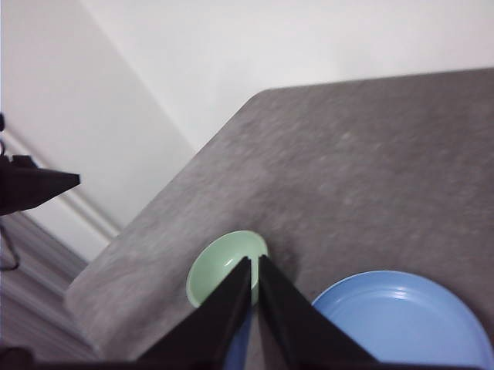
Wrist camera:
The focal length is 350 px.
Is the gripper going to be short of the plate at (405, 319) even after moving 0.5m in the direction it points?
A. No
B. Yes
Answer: A
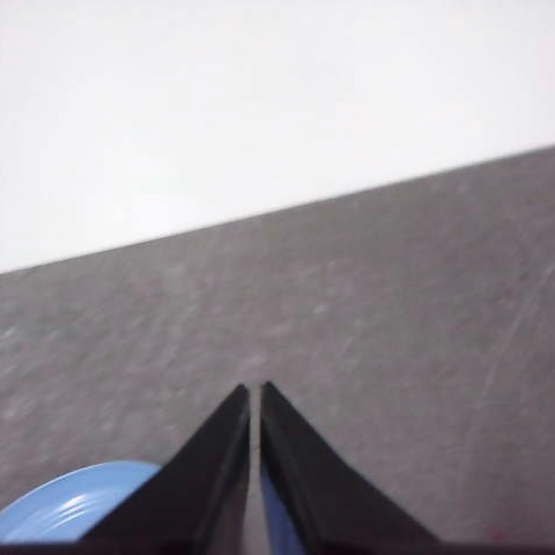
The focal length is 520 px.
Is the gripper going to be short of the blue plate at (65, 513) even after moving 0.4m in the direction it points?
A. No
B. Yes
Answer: A
